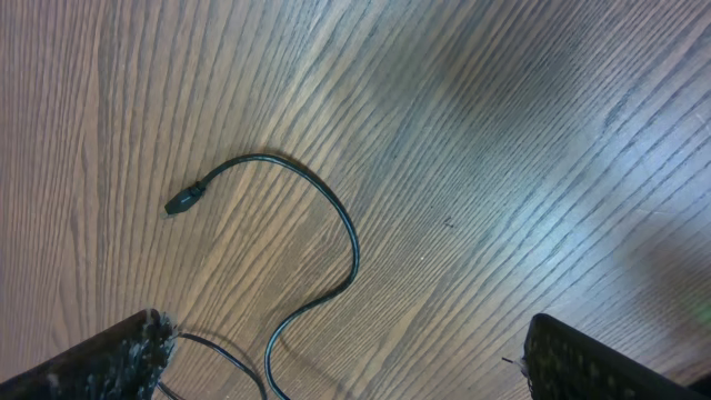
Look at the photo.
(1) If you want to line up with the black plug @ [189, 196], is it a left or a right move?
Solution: left
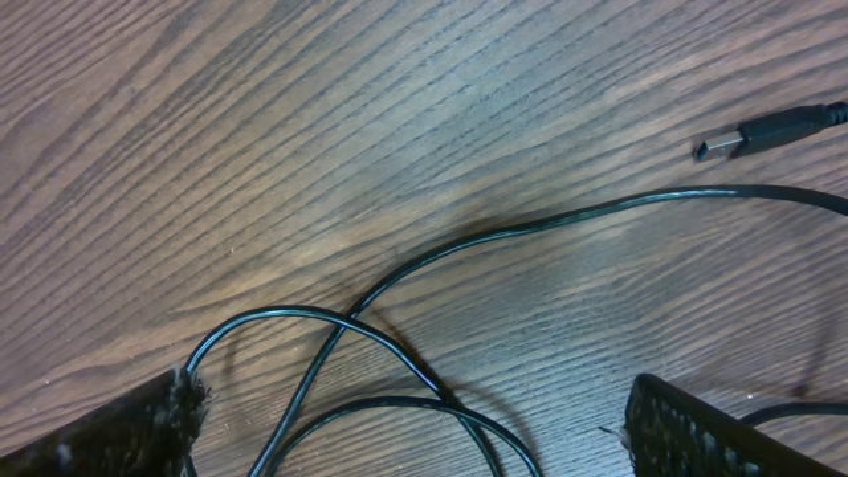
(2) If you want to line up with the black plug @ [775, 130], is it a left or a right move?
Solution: right
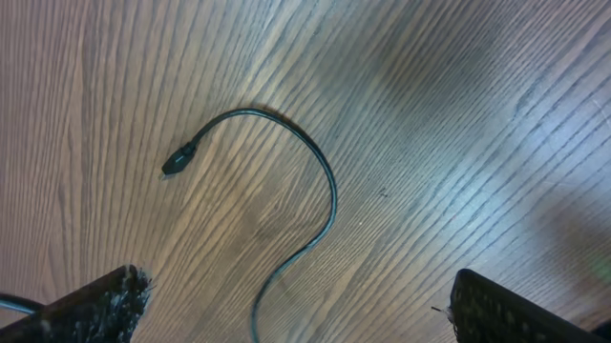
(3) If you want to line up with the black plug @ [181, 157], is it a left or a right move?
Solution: left
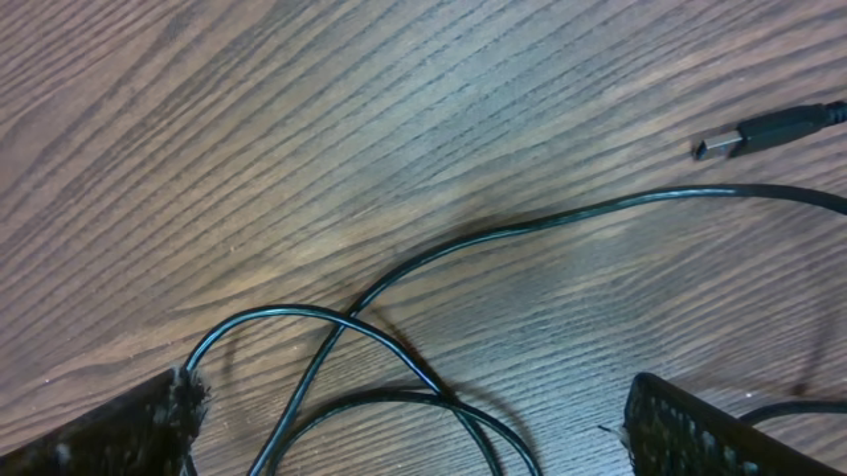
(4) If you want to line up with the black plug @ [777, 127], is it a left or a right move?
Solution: right
